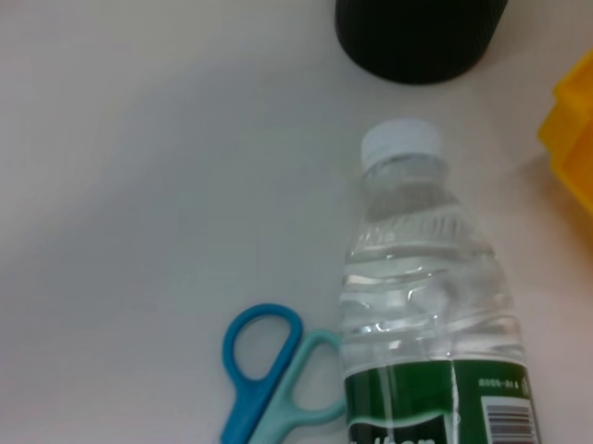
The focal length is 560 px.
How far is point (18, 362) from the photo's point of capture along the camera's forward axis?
214 mm

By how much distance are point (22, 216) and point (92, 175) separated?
1.30 inches

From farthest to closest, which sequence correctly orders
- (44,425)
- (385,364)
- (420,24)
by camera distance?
(420,24)
(44,425)
(385,364)

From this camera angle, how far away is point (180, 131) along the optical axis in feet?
0.85

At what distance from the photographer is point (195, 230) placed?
0.779ft

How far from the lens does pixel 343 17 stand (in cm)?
26.9

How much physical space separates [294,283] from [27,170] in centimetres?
12.9

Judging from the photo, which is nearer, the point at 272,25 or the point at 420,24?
the point at 420,24

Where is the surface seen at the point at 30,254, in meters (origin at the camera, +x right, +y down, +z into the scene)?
(-0.111, 0.013, 0.232)

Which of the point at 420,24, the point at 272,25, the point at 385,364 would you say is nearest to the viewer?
the point at 385,364

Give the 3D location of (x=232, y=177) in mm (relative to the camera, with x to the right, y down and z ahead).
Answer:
(-31, -21, 249)

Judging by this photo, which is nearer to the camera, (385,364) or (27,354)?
(385,364)

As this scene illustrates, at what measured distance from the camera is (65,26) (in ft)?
0.93

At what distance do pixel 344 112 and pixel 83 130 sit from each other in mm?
120

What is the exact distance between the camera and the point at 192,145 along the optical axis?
0.837 feet

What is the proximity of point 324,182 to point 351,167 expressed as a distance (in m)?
0.01

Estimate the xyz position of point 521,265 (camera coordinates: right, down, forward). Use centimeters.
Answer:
(9.0, 1.7, 23.2)

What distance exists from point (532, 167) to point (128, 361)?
18.9cm

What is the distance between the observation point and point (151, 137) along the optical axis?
0.843ft

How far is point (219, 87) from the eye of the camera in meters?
0.27

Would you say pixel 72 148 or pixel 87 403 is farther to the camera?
pixel 72 148

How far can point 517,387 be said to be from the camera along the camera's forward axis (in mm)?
164

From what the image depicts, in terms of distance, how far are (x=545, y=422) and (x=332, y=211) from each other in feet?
0.37
